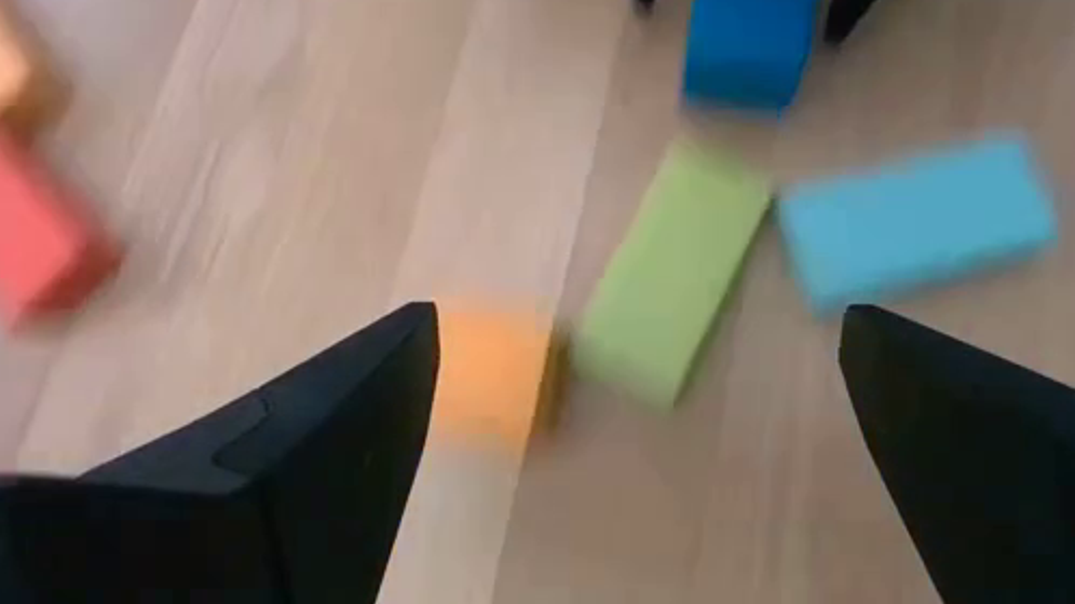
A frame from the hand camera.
If I poke the red block located at (x=39, y=253) on its right side, will it slide toward the centre of the photo? No.
If the small light-blue block located at (x=899, y=227) and the red block located at (x=39, y=253) swapped places, on which side of the small light-blue block located at (x=899, y=227) would the red block located at (x=39, y=253) then be in the image, left or right? Right.
When the small light-blue block located at (x=899, y=227) and the green bar are slid together sideways, which edge of the small light-blue block located at (x=899, y=227) makes contact, left or right? Left.
